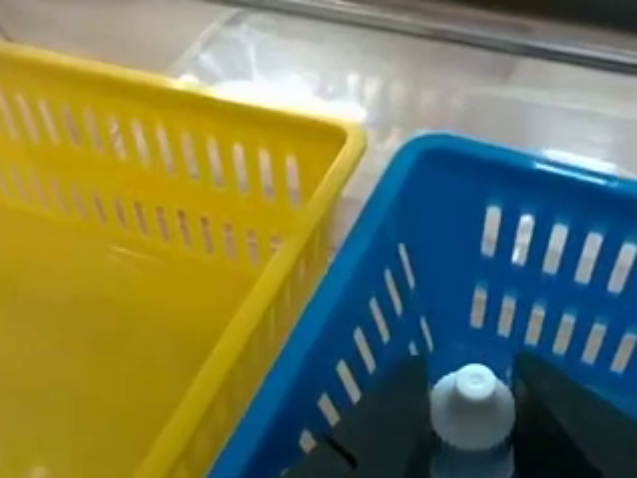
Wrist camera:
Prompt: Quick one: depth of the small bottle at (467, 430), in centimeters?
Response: The depth is 9.4 cm.

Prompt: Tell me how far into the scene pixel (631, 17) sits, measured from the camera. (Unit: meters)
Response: 0.255 m from the camera.

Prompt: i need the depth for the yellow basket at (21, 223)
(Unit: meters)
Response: Roughly 0.210 m from the viewpoint.

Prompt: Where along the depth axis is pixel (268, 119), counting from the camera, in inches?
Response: Looks like 6.0 in.

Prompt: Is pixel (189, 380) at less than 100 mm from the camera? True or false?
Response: False.

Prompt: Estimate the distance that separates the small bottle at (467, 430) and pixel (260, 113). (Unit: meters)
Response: roughly 0.088 m

